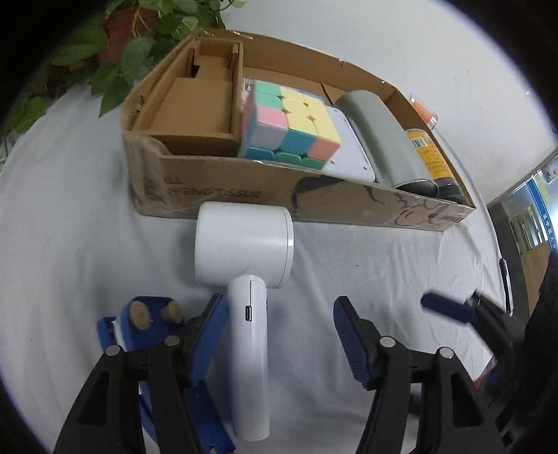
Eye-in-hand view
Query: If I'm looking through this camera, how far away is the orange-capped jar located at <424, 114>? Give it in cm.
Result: 44.5 cm.
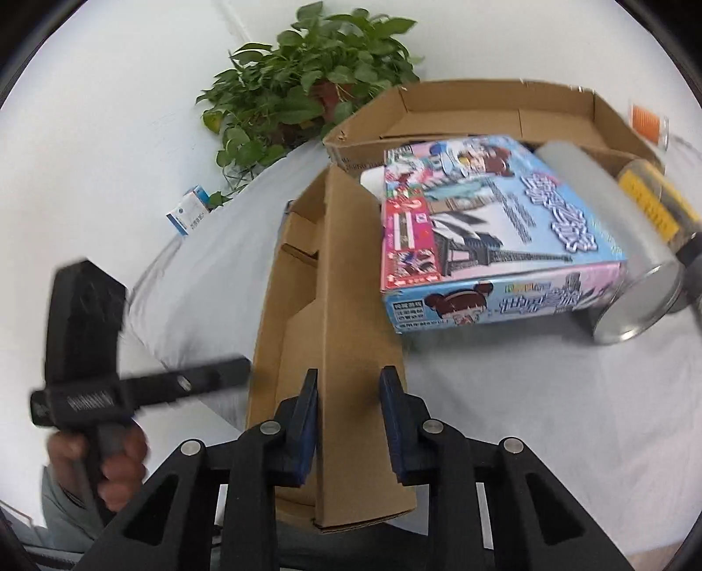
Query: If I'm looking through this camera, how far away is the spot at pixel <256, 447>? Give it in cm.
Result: 6.6 cm.
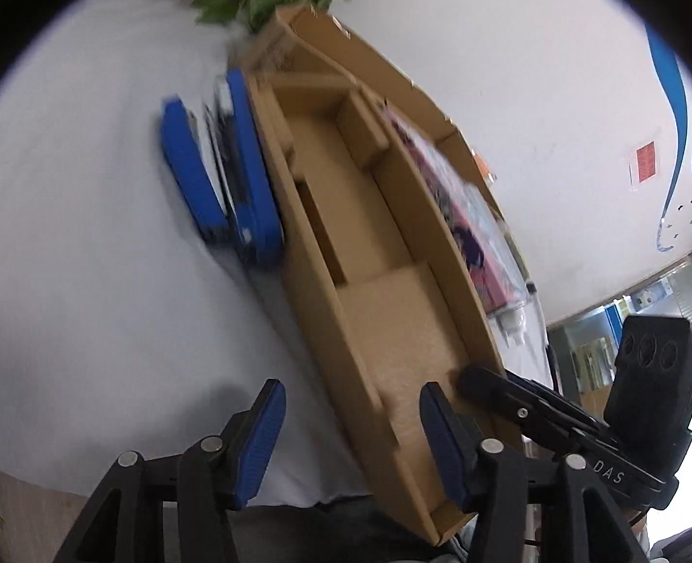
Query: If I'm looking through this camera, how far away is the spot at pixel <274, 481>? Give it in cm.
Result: 10.5 cm.
